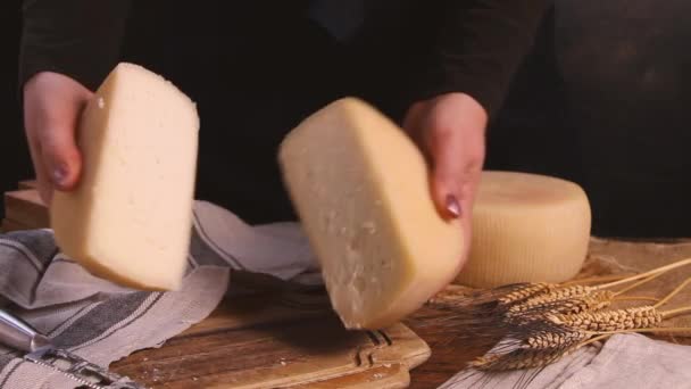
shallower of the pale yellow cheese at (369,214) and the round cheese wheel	pale yellow cheese
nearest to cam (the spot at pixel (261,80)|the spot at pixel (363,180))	spot at pixel (363,180)
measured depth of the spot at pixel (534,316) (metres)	0.946
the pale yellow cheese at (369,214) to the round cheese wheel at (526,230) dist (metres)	0.279
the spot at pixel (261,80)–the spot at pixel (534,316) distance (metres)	0.414
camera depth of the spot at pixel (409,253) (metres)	0.832
